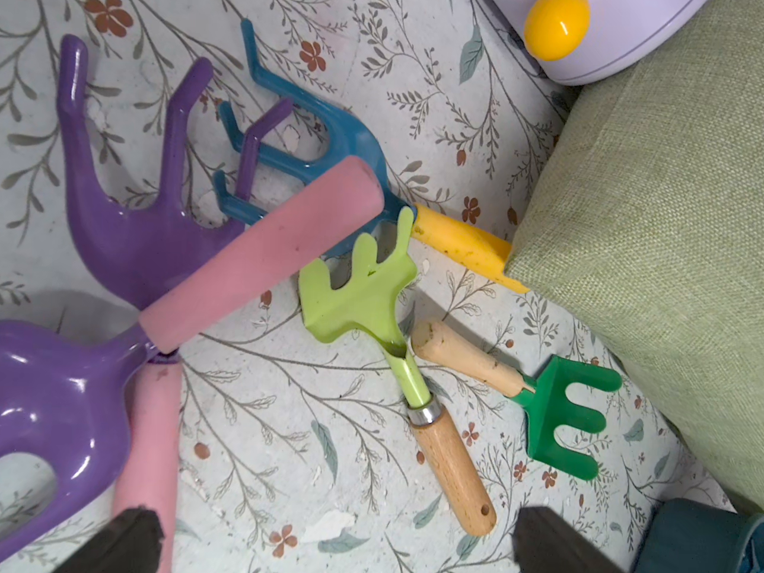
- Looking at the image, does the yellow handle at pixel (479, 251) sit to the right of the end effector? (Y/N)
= Y
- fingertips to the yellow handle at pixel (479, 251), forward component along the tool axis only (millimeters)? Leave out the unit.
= 152
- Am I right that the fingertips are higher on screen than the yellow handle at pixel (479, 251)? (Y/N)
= N
